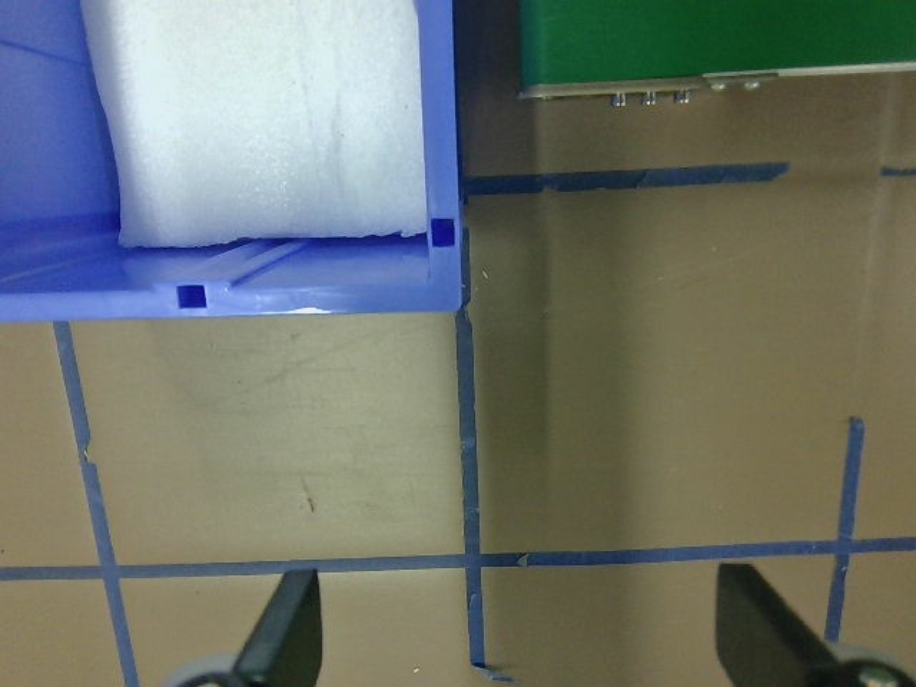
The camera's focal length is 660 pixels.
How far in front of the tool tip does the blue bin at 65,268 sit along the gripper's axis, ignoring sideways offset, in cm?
Around 15.1 centimeters to go.
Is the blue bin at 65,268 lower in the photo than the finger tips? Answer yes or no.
No.
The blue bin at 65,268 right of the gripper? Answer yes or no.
no
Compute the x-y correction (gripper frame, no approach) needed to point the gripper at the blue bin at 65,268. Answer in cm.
Move the gripper 19.5 centimeters left and 7.6 centimeters up.
